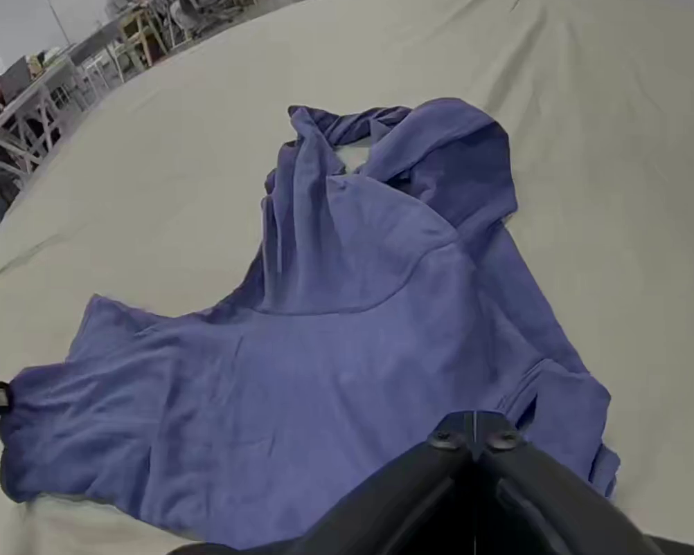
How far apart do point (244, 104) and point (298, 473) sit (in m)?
0.586

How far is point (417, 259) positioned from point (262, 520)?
18.0 cm

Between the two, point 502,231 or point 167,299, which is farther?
point 167,299

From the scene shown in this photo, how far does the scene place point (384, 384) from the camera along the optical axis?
216 millimetres

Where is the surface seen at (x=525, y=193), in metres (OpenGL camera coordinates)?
(0.142, 0.068, -0.288)

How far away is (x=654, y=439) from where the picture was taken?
156mm

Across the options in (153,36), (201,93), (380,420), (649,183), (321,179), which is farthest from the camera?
(153,36)

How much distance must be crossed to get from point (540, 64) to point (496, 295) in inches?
13.65

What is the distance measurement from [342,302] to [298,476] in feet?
0.412

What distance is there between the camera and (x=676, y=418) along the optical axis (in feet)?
0.511

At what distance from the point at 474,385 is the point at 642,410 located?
0.350 feet

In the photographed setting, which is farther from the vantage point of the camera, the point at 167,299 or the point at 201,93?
the point at 201,93

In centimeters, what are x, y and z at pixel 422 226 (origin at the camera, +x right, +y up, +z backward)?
(5.1, 3.5, -26.3)

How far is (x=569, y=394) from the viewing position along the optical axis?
0.156 m

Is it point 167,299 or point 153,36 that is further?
point 153,36

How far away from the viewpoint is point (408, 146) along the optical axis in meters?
0.304

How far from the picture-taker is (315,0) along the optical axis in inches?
40.43

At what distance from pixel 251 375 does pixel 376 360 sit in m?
0.096

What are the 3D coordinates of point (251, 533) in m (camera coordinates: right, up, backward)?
(-0.057, -0.126, -0.174)

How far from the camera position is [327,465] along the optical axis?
19.2cm

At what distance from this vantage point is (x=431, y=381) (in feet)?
0.578

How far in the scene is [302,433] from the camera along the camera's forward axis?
23.5 cm

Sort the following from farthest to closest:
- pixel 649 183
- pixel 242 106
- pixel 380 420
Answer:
1. pixel 242 106
2. pixel 649 183
3. pixel 380 420
